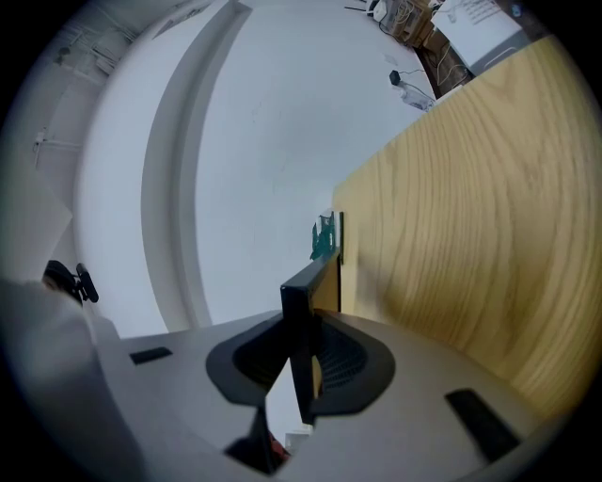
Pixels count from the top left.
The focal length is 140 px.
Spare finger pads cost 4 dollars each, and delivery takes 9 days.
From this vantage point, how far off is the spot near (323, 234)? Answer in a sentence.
From the viewpoint of this photo, the spot near (323, 234) is 45.6 cm away.
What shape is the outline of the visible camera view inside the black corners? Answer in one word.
Round
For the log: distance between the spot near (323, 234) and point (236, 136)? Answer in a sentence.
Between the spot near (323, 234) and point (236, 136), the distance is 54.4 cm.
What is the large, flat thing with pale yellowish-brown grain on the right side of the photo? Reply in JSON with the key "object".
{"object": "wooden tabletop"}
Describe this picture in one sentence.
A wide-angle view past a gripper with black fingers shows a wood-grain surface, a plain white wall and some clutter with cables at the top.
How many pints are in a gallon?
There are 8 pints in a gallon.
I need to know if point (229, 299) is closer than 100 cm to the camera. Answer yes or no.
Yes
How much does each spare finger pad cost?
Each spare finger pad costs 4 dollars.
